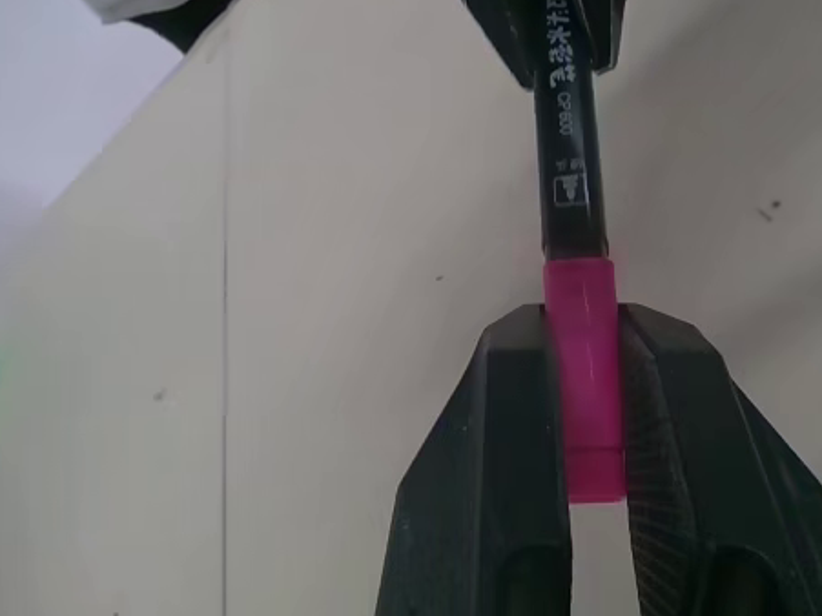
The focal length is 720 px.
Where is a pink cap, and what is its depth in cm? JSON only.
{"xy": [578, 285], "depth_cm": 9.7}
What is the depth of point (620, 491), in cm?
8.9
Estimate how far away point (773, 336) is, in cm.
15.2
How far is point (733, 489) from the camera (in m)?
0.06
